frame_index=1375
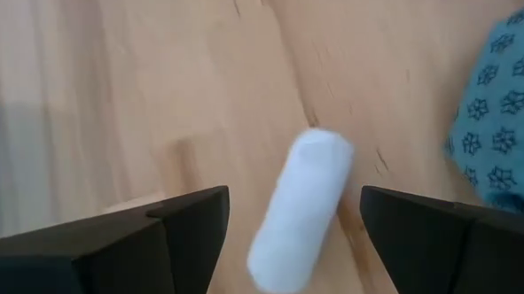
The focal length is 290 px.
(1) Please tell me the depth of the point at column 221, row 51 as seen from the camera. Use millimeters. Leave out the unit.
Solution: 180
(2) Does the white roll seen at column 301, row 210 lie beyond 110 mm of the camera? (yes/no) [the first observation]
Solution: Yes
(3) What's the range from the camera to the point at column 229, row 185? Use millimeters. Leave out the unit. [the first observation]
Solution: 164
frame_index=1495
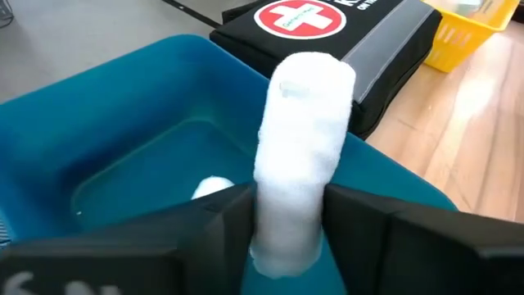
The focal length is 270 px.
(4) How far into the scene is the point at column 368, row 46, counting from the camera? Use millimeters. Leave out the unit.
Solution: 181
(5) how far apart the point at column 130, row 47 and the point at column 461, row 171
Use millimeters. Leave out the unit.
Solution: 1892
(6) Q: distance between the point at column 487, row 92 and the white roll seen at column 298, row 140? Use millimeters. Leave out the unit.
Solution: 282
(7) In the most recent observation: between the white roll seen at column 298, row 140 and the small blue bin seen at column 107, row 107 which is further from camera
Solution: small blue bin
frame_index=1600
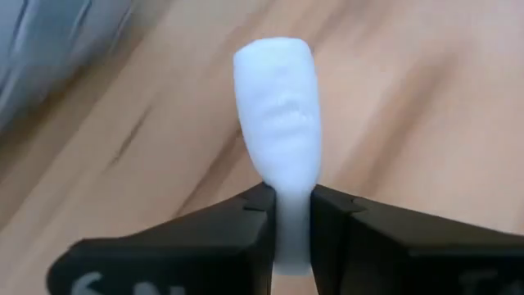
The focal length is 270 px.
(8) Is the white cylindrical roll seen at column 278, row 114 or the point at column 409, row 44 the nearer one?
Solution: white cylindrical roll seen at column 278, row 114
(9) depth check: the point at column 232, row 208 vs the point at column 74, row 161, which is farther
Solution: point at column 74, row 161
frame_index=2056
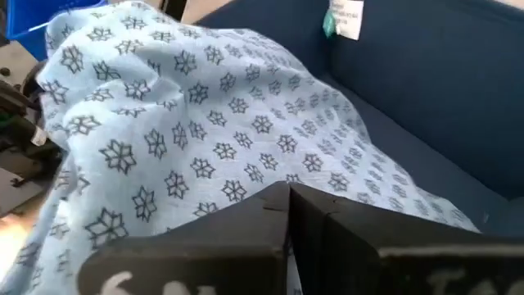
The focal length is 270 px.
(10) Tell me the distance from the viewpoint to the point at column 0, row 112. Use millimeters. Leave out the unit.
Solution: 284
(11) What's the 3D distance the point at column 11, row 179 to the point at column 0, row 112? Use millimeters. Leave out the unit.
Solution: 84
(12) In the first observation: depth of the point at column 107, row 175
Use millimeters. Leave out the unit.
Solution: 181
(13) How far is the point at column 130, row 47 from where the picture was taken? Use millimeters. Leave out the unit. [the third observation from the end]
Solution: 1666
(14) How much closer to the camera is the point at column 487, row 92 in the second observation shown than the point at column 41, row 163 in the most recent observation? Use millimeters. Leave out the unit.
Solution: 44
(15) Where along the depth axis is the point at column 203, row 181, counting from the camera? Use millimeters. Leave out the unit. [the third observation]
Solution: 123
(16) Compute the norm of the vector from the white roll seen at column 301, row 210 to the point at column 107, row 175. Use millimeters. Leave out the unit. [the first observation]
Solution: 122
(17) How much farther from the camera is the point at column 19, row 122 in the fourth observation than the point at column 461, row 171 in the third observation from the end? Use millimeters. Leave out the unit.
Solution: 98
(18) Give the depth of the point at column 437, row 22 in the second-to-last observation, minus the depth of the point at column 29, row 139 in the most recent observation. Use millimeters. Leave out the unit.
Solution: -170
